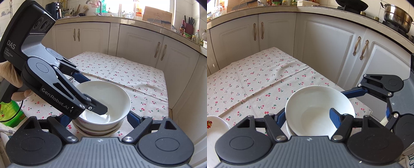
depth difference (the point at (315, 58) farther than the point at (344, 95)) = 27.4 inches
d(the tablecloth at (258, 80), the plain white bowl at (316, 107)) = 9.8 inches
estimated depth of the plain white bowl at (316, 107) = 7.3 inches
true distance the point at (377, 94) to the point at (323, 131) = 4.4 inches
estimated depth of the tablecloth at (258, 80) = 12.5 inches
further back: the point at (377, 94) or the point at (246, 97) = The point at (246, 97)
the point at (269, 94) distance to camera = 11.0 inches
